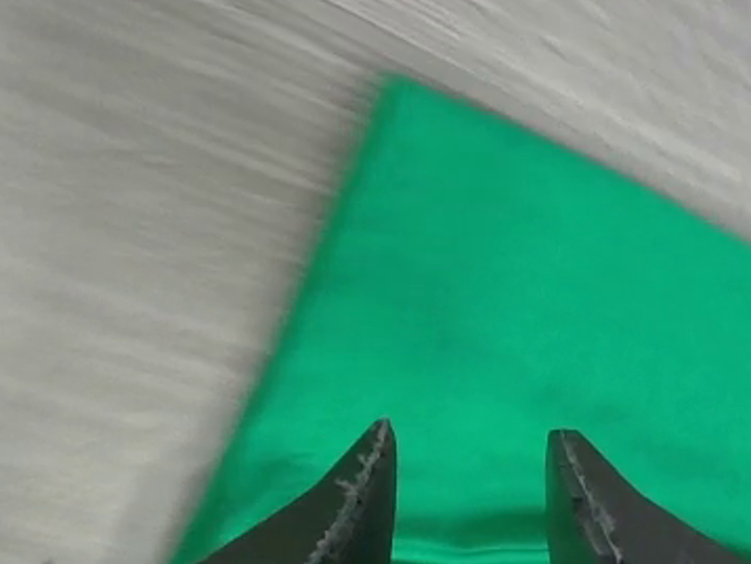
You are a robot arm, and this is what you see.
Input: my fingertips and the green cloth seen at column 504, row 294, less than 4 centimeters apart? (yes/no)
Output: No.
